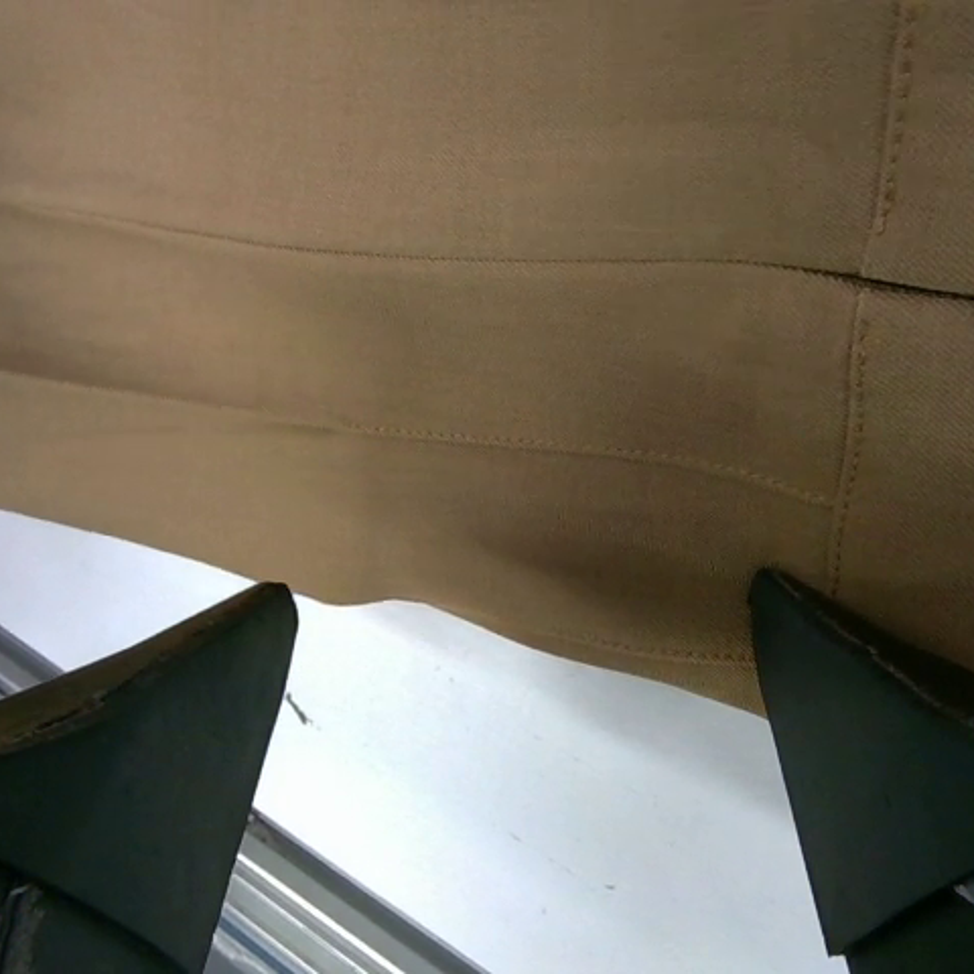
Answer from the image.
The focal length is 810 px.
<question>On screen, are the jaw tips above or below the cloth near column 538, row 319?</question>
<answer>below</answer>
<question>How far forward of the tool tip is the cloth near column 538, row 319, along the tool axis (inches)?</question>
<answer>1.4 in</answer>
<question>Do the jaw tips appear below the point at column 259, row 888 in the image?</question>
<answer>no</answer>
